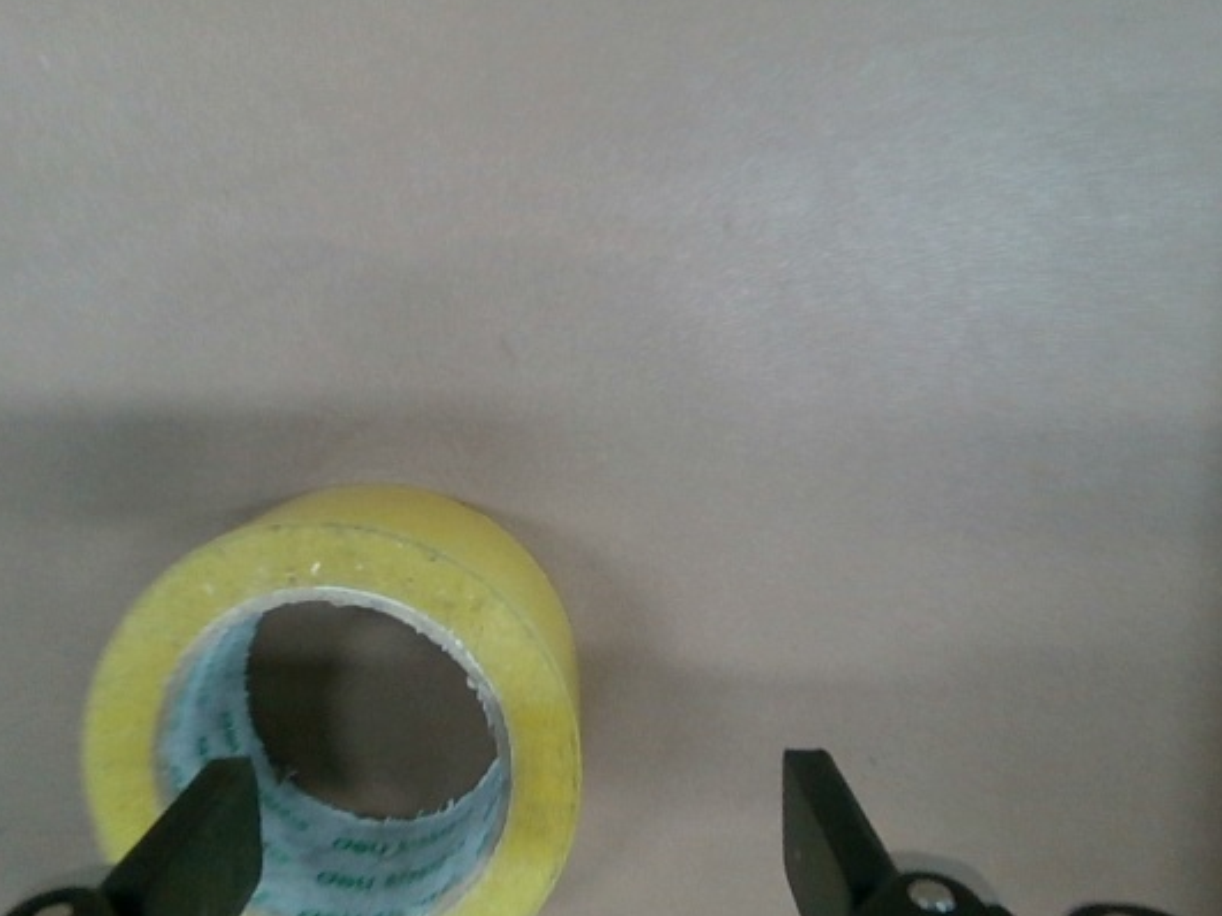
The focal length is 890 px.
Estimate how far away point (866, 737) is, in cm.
23.7
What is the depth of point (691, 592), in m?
0.23
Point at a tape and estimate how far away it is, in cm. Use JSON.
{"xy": [369, 903], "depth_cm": 20.1}
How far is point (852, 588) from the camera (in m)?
0.23
